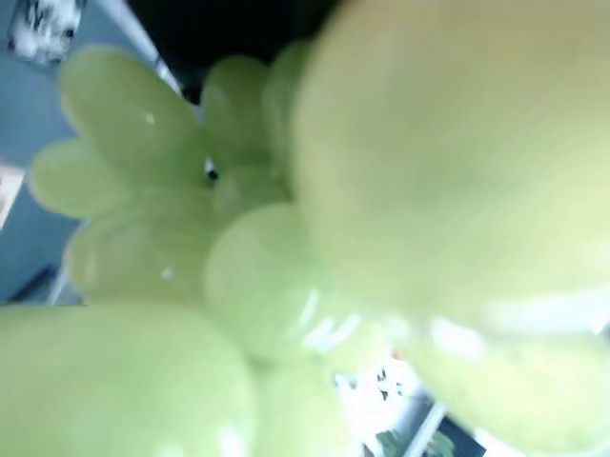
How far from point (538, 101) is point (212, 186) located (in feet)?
0.210

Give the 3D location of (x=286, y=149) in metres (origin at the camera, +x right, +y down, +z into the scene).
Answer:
(-0.005, -0.019, 0.061)

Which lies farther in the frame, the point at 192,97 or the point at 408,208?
the point at 192,97

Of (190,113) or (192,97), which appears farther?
(192,97)

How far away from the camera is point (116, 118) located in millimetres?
61

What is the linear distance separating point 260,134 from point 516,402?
76 mm

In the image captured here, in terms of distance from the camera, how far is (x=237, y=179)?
0.061 meters

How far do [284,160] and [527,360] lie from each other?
0.062 metres

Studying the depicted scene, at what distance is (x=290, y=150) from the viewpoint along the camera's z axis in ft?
0.197

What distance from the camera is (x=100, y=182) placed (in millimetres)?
65

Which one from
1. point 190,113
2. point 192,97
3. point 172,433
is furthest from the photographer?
point 192,97

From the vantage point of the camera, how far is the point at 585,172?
48 mm

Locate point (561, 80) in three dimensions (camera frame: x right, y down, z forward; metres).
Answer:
(0.040, -0.026, 0.048)

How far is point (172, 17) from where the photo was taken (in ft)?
0.227

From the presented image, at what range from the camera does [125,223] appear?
0.192 feet

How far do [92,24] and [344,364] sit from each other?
0.708m

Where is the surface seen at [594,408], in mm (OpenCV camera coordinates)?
(54, 31, 57)

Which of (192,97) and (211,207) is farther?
(192,97)

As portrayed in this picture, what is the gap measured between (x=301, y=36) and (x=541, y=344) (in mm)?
81

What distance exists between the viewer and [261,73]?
0.067 m

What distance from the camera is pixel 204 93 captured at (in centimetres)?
7.0

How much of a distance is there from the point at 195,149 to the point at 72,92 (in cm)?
2.6

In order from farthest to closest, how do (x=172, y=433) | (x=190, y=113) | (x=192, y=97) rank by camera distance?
(x=192, y=97), (x=190, y=113), (x=172, y=433)
